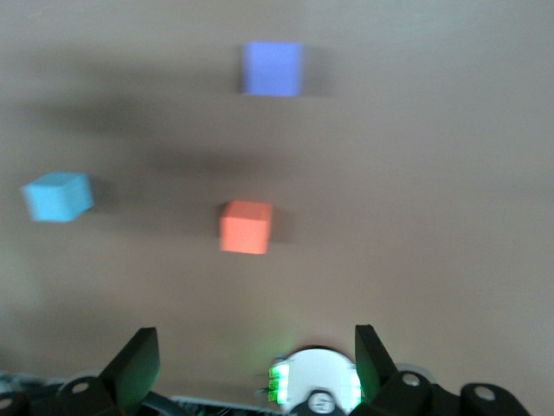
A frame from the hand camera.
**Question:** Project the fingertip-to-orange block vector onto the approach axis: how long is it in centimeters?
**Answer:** approximately 34.4 cm

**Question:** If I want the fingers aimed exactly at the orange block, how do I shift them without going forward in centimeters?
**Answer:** left 3.7 cm / up 0.2 cm

